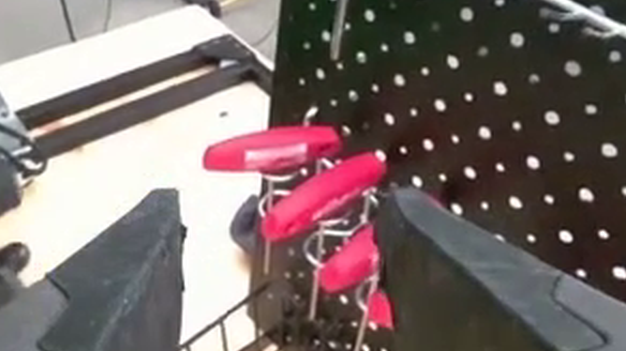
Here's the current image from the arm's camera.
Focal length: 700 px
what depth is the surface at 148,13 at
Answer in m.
2.391
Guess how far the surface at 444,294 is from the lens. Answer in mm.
85
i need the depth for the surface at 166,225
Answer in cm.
8.7
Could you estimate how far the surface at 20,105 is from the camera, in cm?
77.3
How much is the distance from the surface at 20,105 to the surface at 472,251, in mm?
781
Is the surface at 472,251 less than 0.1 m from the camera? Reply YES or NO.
YES
